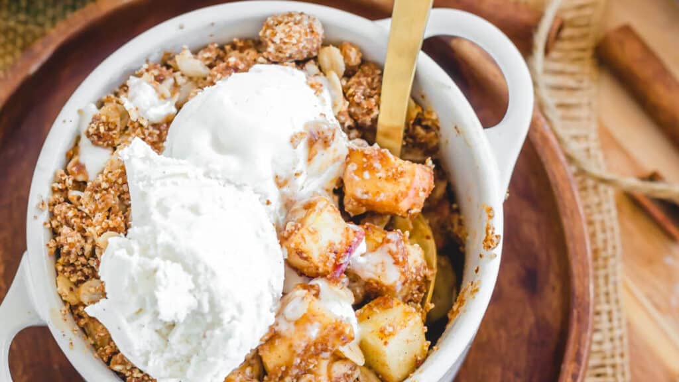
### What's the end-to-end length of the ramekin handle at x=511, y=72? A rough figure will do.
5 centimeters

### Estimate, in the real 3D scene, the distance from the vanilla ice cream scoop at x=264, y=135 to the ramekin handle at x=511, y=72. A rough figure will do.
7 centimeters

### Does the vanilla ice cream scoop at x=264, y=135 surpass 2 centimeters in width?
yes

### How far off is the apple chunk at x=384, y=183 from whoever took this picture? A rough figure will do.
29 centimeters

